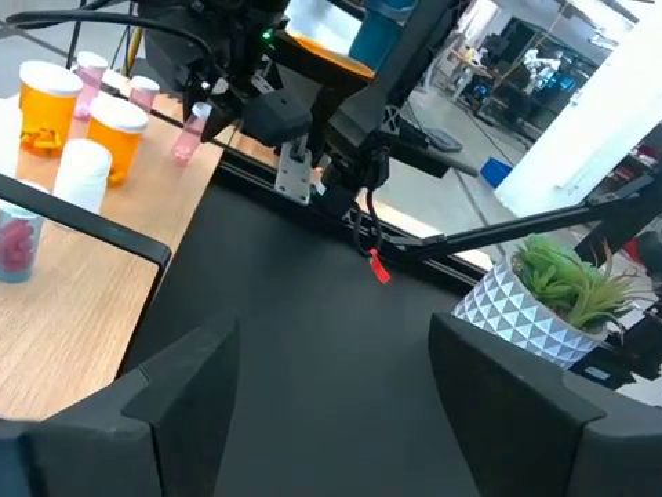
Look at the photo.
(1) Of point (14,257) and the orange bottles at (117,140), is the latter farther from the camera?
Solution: yes
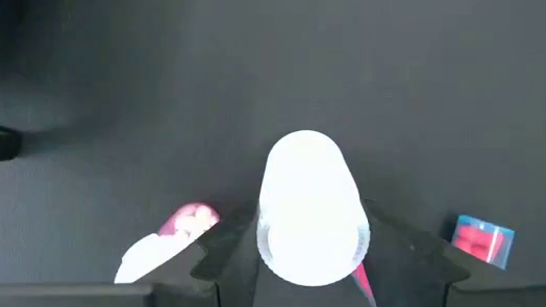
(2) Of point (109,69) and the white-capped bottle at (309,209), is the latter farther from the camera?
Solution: no
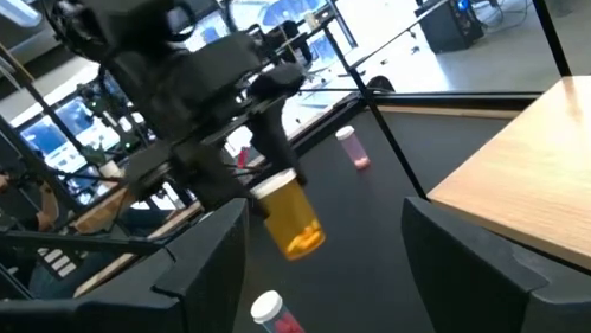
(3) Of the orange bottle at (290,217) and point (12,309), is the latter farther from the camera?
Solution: no
